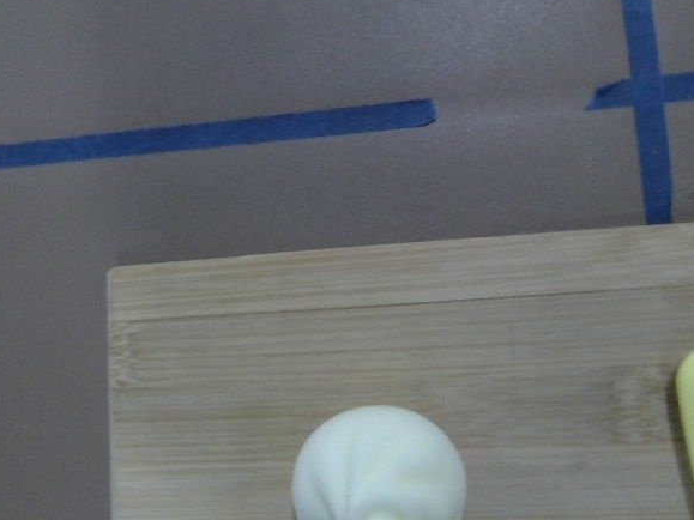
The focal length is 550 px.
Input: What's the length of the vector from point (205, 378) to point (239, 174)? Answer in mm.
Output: 75
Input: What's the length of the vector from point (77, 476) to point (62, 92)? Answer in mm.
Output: 146
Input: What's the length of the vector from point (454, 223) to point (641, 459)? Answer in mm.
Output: 92
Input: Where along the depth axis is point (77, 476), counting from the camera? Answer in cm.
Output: 19.9
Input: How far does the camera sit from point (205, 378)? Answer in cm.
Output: 18.2
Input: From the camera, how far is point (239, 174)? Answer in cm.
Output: 20.5
